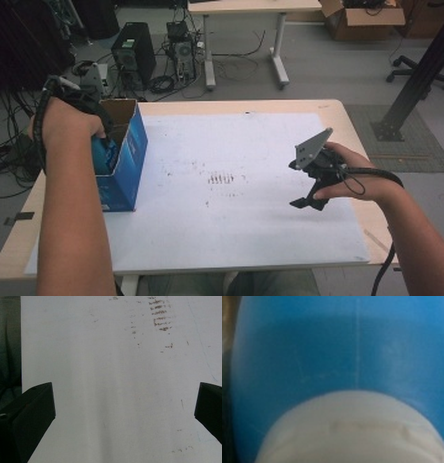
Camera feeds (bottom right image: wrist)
<question>If I'm looking through this camera, how far away is point (368, 380)?</question>
<answer>6.6 centimetres.</answer>
<question>Could you work out the distance between point (382, 384) and point (368, 380)?</question>
<answer>0.3 centimetres.</answer>
<question>I need to know if the blue bottle seen at (351, 329) is closer than 3 centimetres to the camera. Write 1 for yes and 0 for no.</question>
<answer>0</answer>
<question>How far away does point (413, 321) sit from the point where this was shot?</question>
<answer>6.9 centimetres.</answer>
<question>Point (340, 394) — depth?</question>
<answer>6.4 centimetres.</answer>
